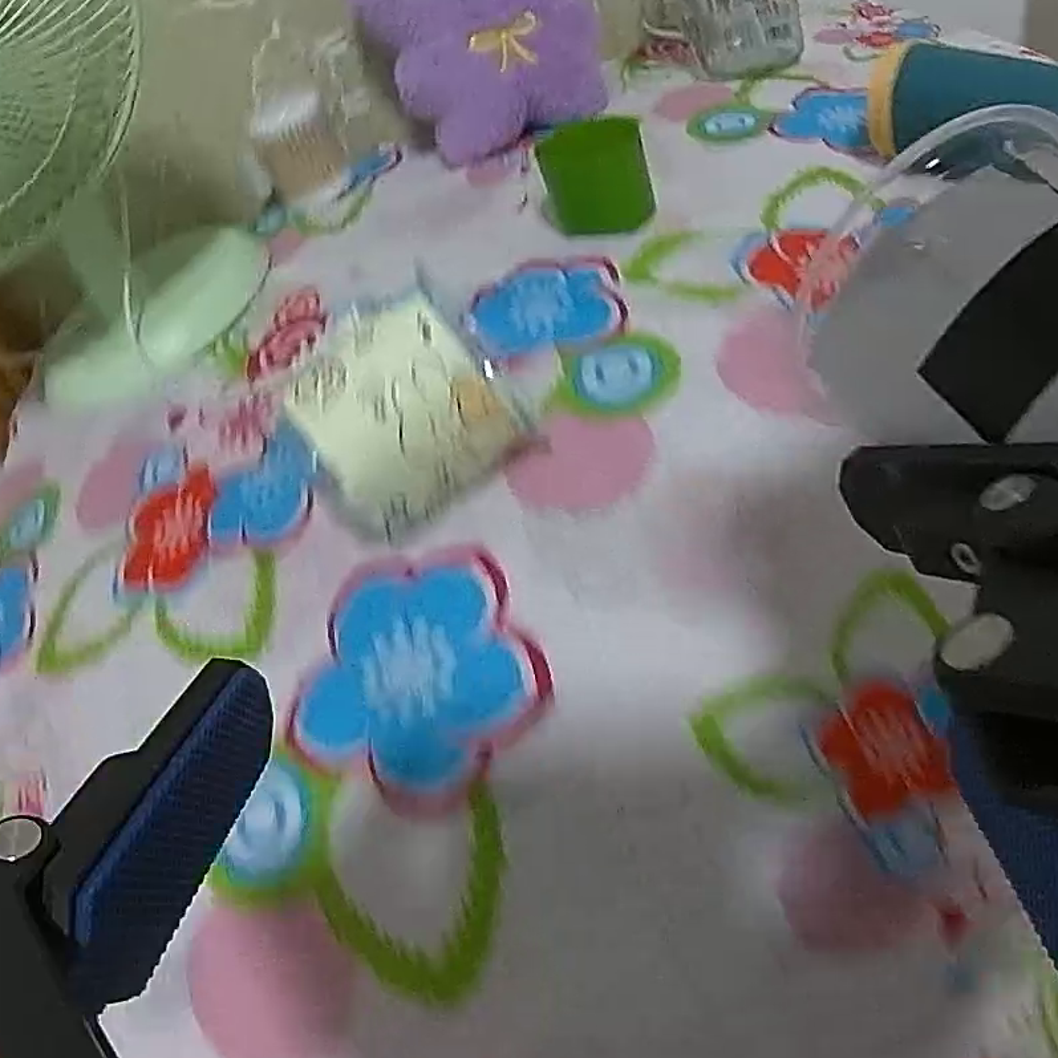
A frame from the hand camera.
A grasp on the green cup requires a jaw opening of about 48 mm.
From the lens, the green cup is about 363 mm away.
